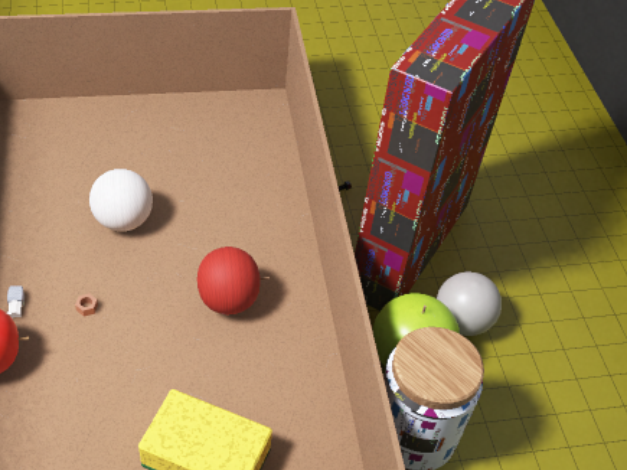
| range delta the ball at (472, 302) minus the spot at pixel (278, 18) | -19.3 centimeters |
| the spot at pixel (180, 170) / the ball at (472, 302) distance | 37.4 centimeters |
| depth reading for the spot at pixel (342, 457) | 78.6 centimeters |
